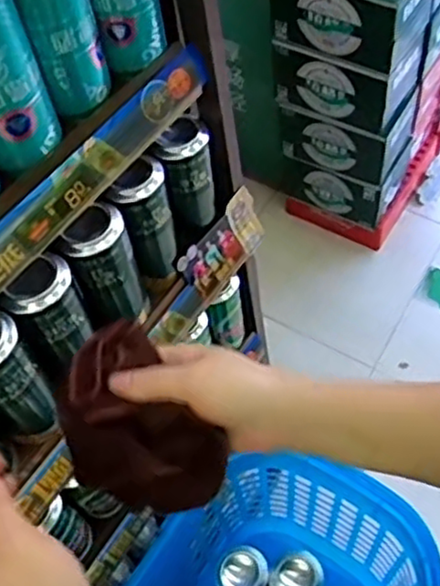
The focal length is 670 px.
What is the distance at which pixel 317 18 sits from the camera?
133.3cm

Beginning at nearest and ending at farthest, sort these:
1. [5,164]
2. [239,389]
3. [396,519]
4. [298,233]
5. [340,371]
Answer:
1. [239,389]
2. [5,164]
3. [396,519]
4. [340,371]
5. [298,233]

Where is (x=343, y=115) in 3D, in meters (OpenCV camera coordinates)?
(0.282, -0.406, 1.501)

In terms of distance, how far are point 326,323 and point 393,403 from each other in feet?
4.455

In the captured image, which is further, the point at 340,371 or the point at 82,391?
the point at 340,371

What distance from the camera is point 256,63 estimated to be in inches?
64.12

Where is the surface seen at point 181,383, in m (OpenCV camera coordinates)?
(-0.025, 0.059, 0.453)

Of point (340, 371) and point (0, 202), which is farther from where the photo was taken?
point (340, 371)

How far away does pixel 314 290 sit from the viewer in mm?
1849

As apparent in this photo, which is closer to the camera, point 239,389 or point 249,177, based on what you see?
point 239,389

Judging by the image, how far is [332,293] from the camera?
1.844 m

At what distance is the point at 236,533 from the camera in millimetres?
994

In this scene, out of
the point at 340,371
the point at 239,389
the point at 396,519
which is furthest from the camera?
the point at 340,371

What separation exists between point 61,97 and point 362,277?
1.426m

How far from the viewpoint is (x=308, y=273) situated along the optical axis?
1.870 metres

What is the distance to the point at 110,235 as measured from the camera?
0.638 m

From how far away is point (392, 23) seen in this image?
1.253 meters

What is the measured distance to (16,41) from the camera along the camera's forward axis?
1.520 feet

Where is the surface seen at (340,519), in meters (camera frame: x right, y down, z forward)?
(0.174, 0.326, 0.971)

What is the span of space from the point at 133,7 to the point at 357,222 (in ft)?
4.450

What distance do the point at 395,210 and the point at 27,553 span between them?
1.666 meters

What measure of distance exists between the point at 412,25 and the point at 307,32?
8.59 inches

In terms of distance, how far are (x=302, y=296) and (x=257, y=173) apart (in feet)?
1.244
